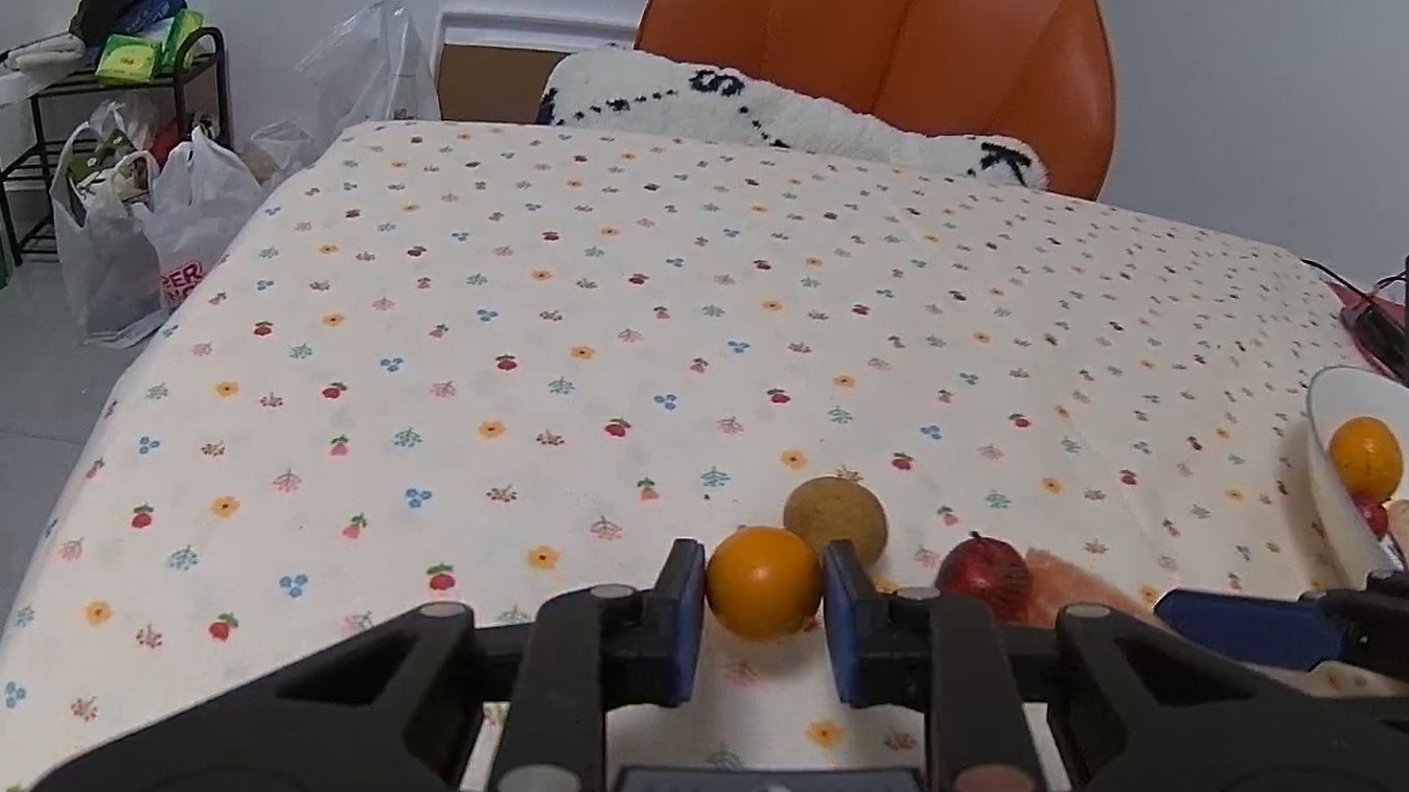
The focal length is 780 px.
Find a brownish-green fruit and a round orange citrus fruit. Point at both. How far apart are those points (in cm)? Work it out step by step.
Brownish-green fruit: pixel (825, 508), depth ≈ 19.0 cm
Round orange citrus fruit: pixel (761, 574), depth ≈ 14.8 cm
Difference in the image plane ≈ 1.6 cm
Depth difference = 19.0 - 14.8 = 4.2 cm
Distance = √(difference in the image plane² + depth difference²) = √(1.6² + 4.2²) = 4.5 cm
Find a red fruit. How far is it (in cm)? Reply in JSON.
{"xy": [987, 569], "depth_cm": 18.6}
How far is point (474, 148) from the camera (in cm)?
36.4
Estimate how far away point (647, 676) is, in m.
0.100
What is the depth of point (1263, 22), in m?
1.042
